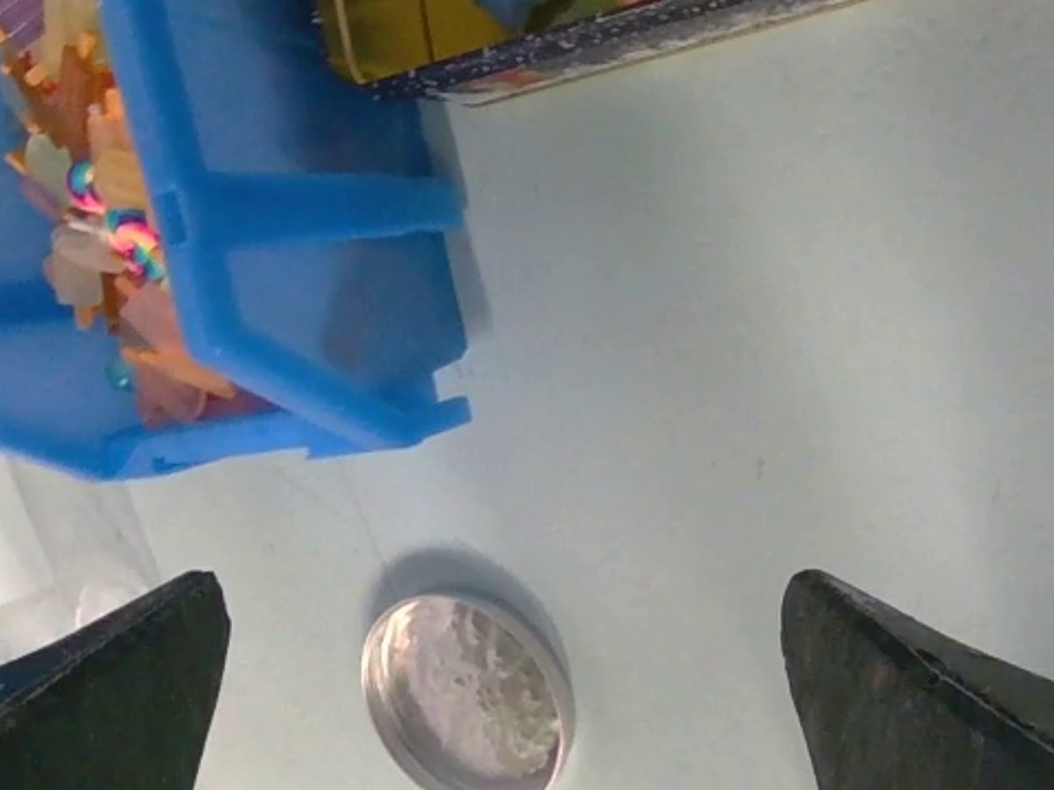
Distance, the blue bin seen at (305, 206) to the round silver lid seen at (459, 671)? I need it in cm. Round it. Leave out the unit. 18
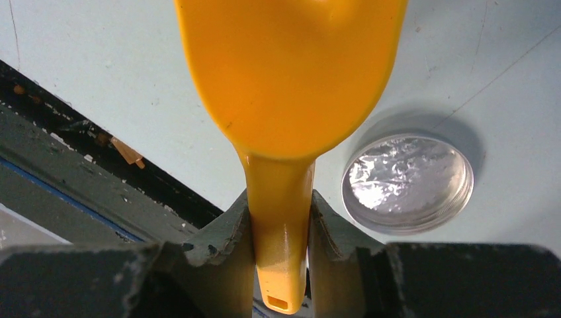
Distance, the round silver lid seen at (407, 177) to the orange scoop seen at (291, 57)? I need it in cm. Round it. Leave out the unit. 16
